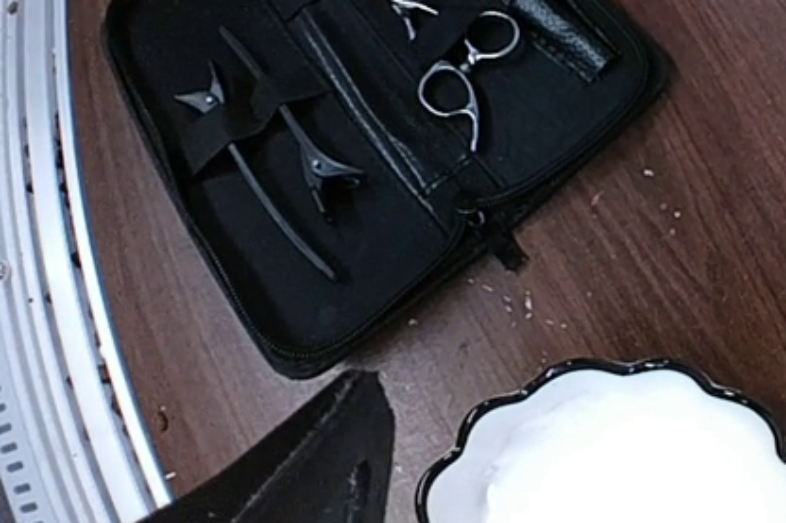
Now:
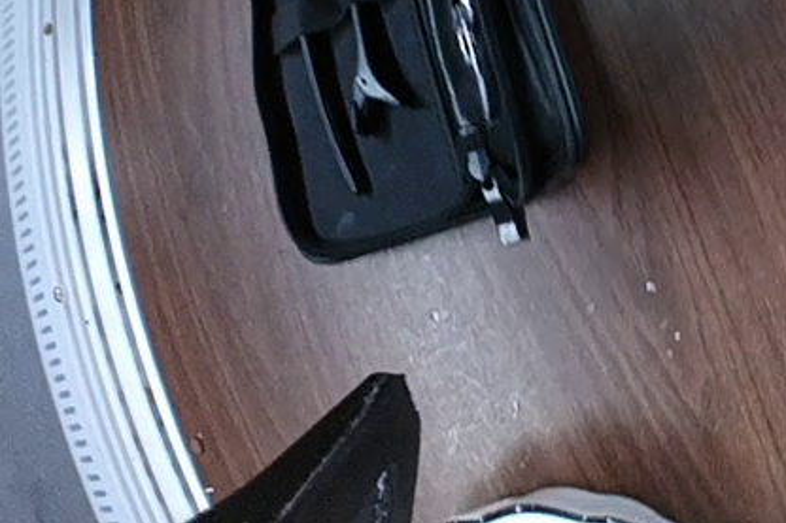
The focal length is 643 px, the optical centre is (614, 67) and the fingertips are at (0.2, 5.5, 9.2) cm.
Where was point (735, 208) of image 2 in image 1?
[712, 99]
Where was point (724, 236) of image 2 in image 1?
[705, 123]
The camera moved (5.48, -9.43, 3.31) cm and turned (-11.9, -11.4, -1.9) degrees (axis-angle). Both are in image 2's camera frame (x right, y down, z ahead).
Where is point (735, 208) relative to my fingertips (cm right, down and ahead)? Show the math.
In image 1: (712, 99)
Lens distortion: small
With the camera's turn undone = (712, 99) rotated by (11.9, 11.4, 1.9) degrees = (852, -32)
Disparity in y = -32 - 208 = -240 px
Pixels from centre = -32 - 67 = -99 px
Depth = (focal length · move down - pixels from centre · move ahead) / disparity = (643 · (-9.43) - (-99) · 3.31) / (-240) = (-6063.49 - (-327.69)) / (-240) = -5735.8 / (-240) = 23.9 cm
Right of the camera ≈ 4.7 cm
Down from the camera ≈ 5.4 cm
From the fingertips = (right, down, depth) - fingertips = (4.7, 5.4, 23.9) - (0.2, 5.5, 9.2) = (4.5, -0.1, 14.7) cm
Would the fingertips close on that exact spot? no
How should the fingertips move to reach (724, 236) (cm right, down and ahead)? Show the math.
In image 1: (705, 123)
Lens distortion: small
With the camera's turn undone = (705, 123) rotated by (11.9, 11.4, 1.9) degrees = (842, -7)
Disparity in y = -7 - 236 = -243 px
Pixels from centre = -7 - 67 = -74 px
Depth = (focal length · move down - pixels from centre · move ahead) / disparity = (643 · (-9.43) - (-74) · 3.31) / (-243) = (-6063.49 - (-244.94)) / (-243) = -5818.55 / (-243) = 23.9 cm
Right of the camera ≈ 4.3 cm
Down from the camera ≈ 6.5 cm
From the fingertips = (right, down, depth) - fingertips = (4.3, 6.5, 23.9) - (0.2, 5.5, 9.2) = (4.1, 1.0, 14.7) cm
Would the fingertips close on that exact spot? no
